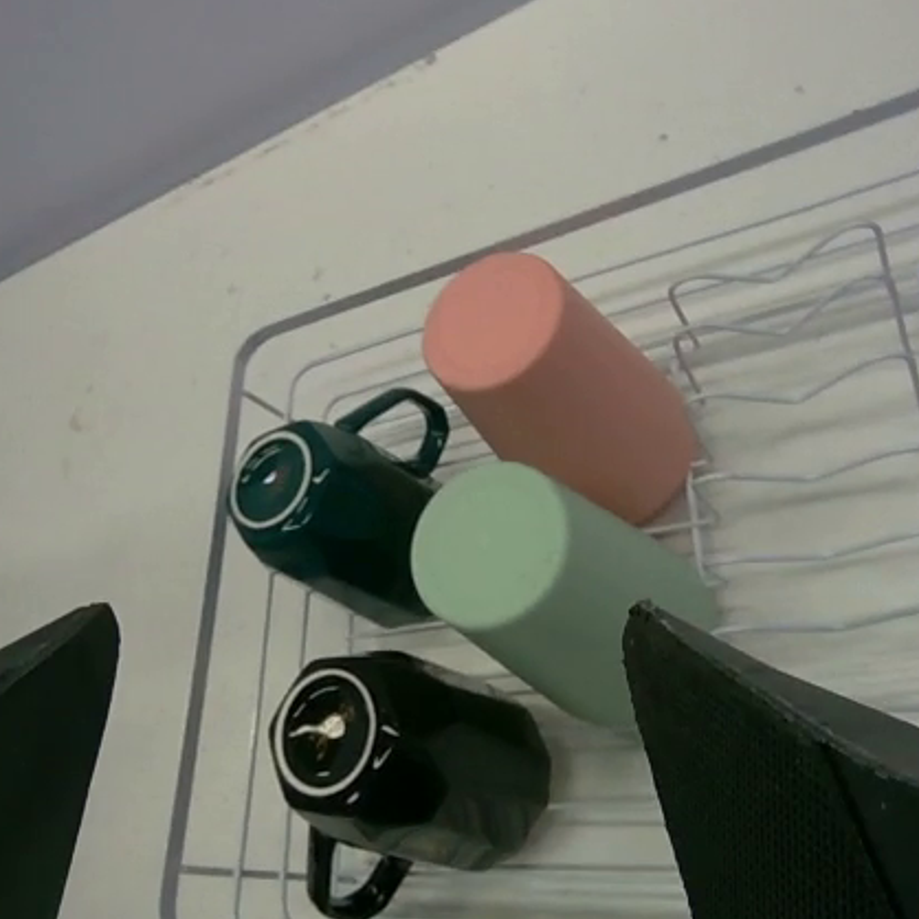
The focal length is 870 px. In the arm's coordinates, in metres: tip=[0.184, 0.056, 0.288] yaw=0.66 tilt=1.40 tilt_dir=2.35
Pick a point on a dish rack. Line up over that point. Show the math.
Dish rack: pixel (884, 563)
Where the gripper would land: (743, 794)
Gap right in the picture: about 0.074 m
Gap up in the picture: about 0.087 m
Picture right, in the arm's axes = (cos(yaw), sin(yaw)) = (cos(0.66), sin(0.66)) = (0.790, 0.613)
Picture up, in the arm's axes = (-sin(yaw), cos(yaw)) = (-0.613, 0.790)
Move = gap right * picture right + gap up * picture up = 0.074 * (0.790, 0.613) + 0.087 * (-0.613, 0.790) = (0.005, 0.114) m
New position = tip + move = (0.184, 0.056) + (0.005, 0.114) = (0.189, 0.170) m
Distance to move = sqrt(0.005^2 + 0.114^2) = 0.114 m
Lined up before moving (within 0.02 m)? 0.114 >= 0.02, so no
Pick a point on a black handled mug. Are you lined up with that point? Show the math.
Black handled mug: pixel (405, 759)
Where the gripper would land: (743, 794)
Gap right in the picture: about -0.088 m
Gap up in the picture: about 0.005 m
Picture right, in the arm's axes = (cos(yaw), sin(yaw)) = (cos(0.66), sin(0.66)) = (0.790, 0.613)
Picture up, in the arm's axes = (-sin(yaw), cos(yaw)) = (-0.613, 0.790)
Move = gap right * picture right + gap up * picture up = -0.088 * (0.790, 0.613) + 0.005 * (-0.613, 0.790) = (-0.073, -0.050) m
New position = tip + move = (0.184, 0.056) + (-0.073, -0.050) = (0.111, 0.006) m
Distance to move = sqrt((-0.073)^2 + (-0.050)^2) = 0.088 m
Lined up (within 0.02 m)? 0.088 >= 0.02, so no
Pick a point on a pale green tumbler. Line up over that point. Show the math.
Pale green tumbler: pixel (522, 563)
Where the gripper would land: (743, 794)
Gap right in the picture: about -0.024 m
Gap up in the picture: about 0.055 m
Picture right, in the arm's axes = (cos(yaw), sin(yaw)) = (cos(0.66), sin(0.66)) = (0.790, 0.613)
Picture up, in the arm's axes = (-sin(yaw), cos(yaw)) = (-0.613, 0.790)
Move = gap right * picture right + gap up * picture up = -0.024 * (0.790, 0.613) + 0.055 * (-0.613, 0.790) = (-0.053, 0.029) m
New position = tip + move = (0.184, 0.056) + (-0.053, 0.029) = (0.131, 0.085) m
Distance to move = sqrt((-0.053)^2 + 0.029^2) = 0.060 m
Lined up before moving (within 0.02 m)? 0.060 >= 0.02, so no
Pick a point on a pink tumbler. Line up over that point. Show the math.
Pink tumbler: pixel (561, 396)
Where the gripper would land: (743, 794)
Gap right in the picture: about -0.013 m
Gap up in the picture: about 0.129 m
Picture right, in the arm's axes = (cos(yaw), sin(yaw)) = (cos(0.66), sin(0.66)) = (0.790, 0.613)
Picture up, in the arm's axes = (-sin(yaw), cos(yaw)) = (-0.613, 0.790)
Move = gap right * picture right + gap up * picture up = -0.013 * (0.790, 0.613) + 0.129 * (-0.613, 0.790) = (-0.089, 0.094) m
New position = tip + move = (0.184, 0.056) + (-0.089, 0.094) = (0.095, 0.150) m
Distance to move = sqrt((-0.089)^2 + 0.094^2) = 0.129 m
Lined up before moving (within 0.02 m)? 0.129 >= 0.02, so no
